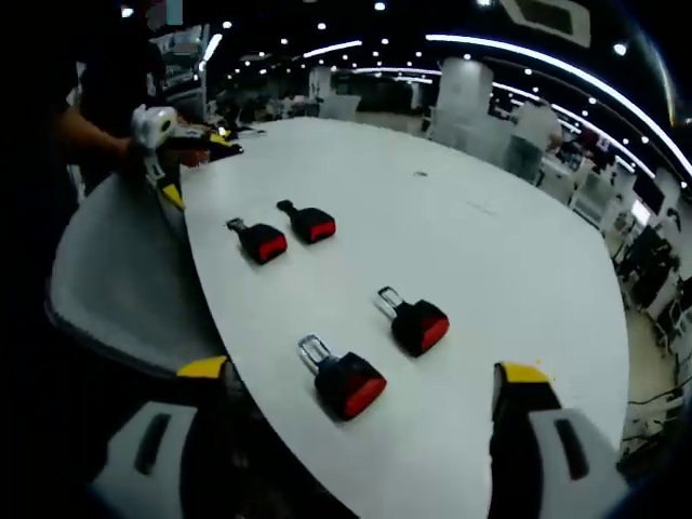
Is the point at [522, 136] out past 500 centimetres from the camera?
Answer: no
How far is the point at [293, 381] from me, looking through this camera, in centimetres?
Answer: ~19.2 centimetres
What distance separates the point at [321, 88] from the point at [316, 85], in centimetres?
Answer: ~13.8 centimetres
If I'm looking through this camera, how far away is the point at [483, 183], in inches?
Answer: ~25.7 inches
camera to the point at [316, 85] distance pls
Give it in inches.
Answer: ~156.1 inches
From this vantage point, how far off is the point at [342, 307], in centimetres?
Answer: ~26.1 centimetres
